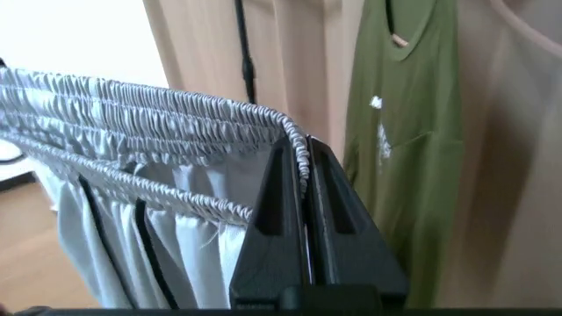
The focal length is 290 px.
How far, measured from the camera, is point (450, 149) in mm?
239

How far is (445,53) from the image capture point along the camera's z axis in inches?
8.95

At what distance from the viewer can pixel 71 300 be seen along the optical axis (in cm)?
119.3

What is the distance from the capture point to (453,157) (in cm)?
24.3
